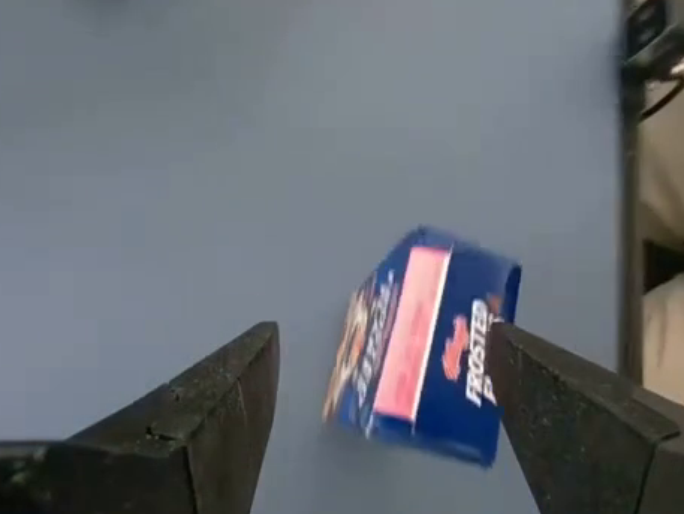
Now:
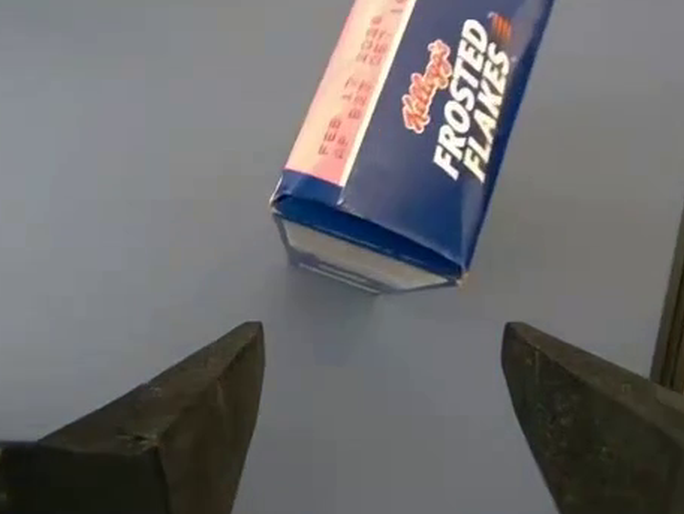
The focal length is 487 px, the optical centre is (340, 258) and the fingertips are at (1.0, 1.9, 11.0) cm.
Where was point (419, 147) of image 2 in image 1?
[457, 392]
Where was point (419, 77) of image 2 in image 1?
[451, 342]
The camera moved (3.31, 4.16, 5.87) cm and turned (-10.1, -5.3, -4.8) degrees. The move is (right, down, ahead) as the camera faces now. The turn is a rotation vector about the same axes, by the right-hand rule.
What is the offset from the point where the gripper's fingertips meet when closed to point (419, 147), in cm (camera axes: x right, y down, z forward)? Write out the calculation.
Match in image 1: (457, 392)
Lens distortion: small
Without the rotation = (457, 392) rotated by (10.1, 5.3, 4.8) degrees = (493, 316)
Parallax in y = 316 - 147 = 169 px
Pixels from centre = 316 - 258 = 58 px
Depth = (focal length * move down - pixels from centre * move ahead) / parallax = (487 * 4.16 - 58 * 5.87) / 169 = (2025.92 - 340.46) / 169 = 1685.46 / 169 = 10.0 cm
Right of the camera = (x - centre x) * depth / focal length = (419 - 340) * 10.0 / 487 = 1.6 cm
Down from the camera = (y - centre y) * depth / focal length = (147 - 258) * 10.0 / 487 = -2.3 cm
Offset = (right, down, depth) - fingertips = (1.6, -2.3, 10.0) - (1.0, 1.9, 11.0) = (0.6, -4.2, -1.0) cm
Between the fingers? no
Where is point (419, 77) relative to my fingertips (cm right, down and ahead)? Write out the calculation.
Match in image 1: (451, 342)
Lens distortion: small
Without the rotation = (451, 342) rotated by (10.1, 5.3, 4.8) degrees = (493, 267)
Parallax in y = 267 - 77 = 190 px
Pixels from centre = 267 - 258 = 9 px
Depth = (focal length * move down - pixels from centre * move ahead) / parallax = (487 * 4.16 - 9 * 5.87) / 190 = (2025.92 - 52.83) / 190 = 1973.09 / 190 = 10.4 cm
Right of the camera = (x - centre x) * depth / focal length = (419 - 340) * 10.4 / 487 = 1.7 cm
Down from the camera = (y - centre y) * depth / focal length = (77 - 258) * 10.4 / 487 = -3.9 cm
Offset = (right, down, depth) - fingertips = (1.7, -3.9, 10.4) - (1.0, 1.9, 11.0) = (0.7, -5.8, -0.6) cm
Between the fingers? no
